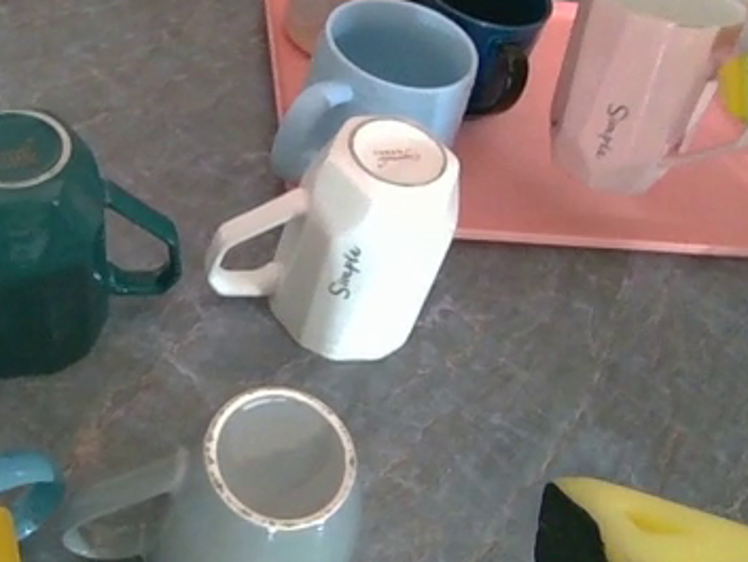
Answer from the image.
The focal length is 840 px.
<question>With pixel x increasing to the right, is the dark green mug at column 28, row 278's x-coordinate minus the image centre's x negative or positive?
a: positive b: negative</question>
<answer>b</answer>
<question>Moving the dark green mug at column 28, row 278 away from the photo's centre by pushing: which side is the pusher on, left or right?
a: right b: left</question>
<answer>a</answer>
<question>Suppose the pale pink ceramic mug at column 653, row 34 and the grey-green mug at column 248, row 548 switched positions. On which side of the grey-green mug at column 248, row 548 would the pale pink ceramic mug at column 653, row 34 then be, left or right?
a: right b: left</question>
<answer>b</answer>
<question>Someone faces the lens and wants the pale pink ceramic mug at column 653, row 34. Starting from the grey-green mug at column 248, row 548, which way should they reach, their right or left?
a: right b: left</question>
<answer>b</answer>
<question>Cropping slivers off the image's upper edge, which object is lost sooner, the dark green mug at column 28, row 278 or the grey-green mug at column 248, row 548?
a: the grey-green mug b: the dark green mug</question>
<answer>b</answer>
